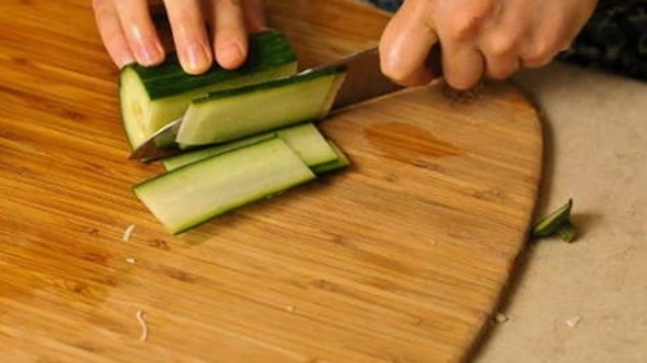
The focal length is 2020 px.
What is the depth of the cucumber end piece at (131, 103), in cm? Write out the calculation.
Edge pixels: (122, 69), (140, 145)
Real size ≈ 3.8 cm
Apparent size = sqrt((140 - 122)^2 + (145 - 69)^2) = 78 px
Depth = focal length * real size / apparent size = 2020 * 3.8 / 78 = 98.4 cm
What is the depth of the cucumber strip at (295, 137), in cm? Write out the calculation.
Edge pixels: (161, 162), (349, 163)
Real size ≈ 9.1 cm
Apparent size = sqrt((349 - 161)^2 + (163 - 162)^2) = 188 px
Depth = focal length * real size / apparent size = 2020 * 9.1 / 188 = 97.8 cm
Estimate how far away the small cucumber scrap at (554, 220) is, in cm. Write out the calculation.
Edge pixels: (531, 232), (577, 232)
Real size ≈ 2.2 cm
Apparent size = 577 - 531 = 46 px
Depth = focal length * real size / apparent size = 2020 * 2.2 / 46 = 96.6 cm
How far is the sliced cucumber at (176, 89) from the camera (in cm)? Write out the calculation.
Edge pixels: (120, 113), (285, 35)
Real size ≈ 8.9 cm
Apparent size = sqrt((285 - 120)^2 + (113 - 35)^2) = 183 px
Depth = focal length * real size / apparent size = 2020 * 8.9 / 183 = 98.2 cm
